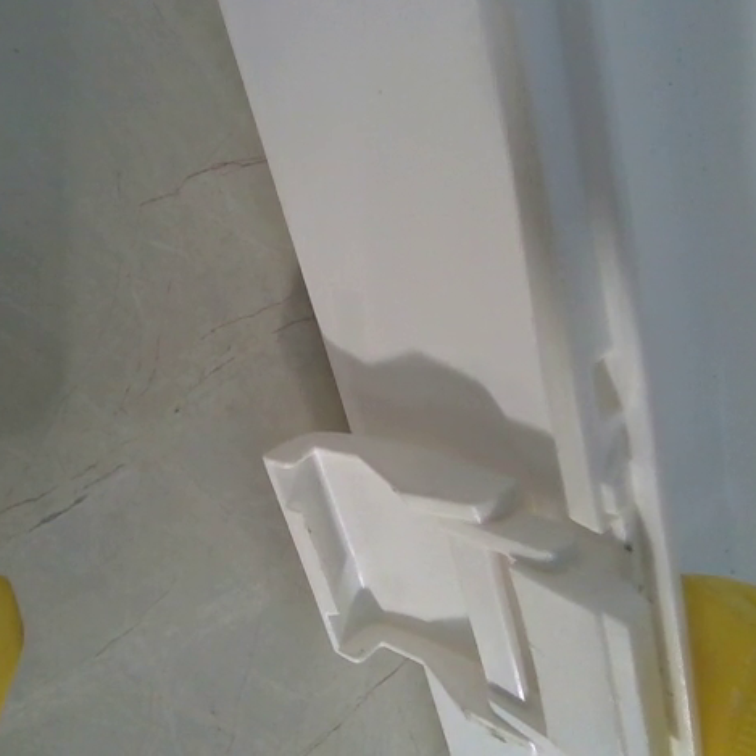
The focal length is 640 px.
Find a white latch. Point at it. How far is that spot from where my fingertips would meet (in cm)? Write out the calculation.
Where the fingertips would meet: at (336, 610), depth ≈ 9.3 cm
White latch: at (527, 574), depth ≈ 8.0 cm
Ahead = object depth - fingertip depth = 8.0 - 9.3 = -1.3 cm
Right of the fingertips ≈ 2.4 cm
Down from the fingertips ≈ -0.9 cm
Distance = √(ahead² + right² + down²) = √((-1.3)² + 2.4² + (-0.9)²) = 2.9 cm
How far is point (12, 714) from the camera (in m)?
0.106
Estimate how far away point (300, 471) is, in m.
0.117
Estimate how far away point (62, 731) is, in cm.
11.0
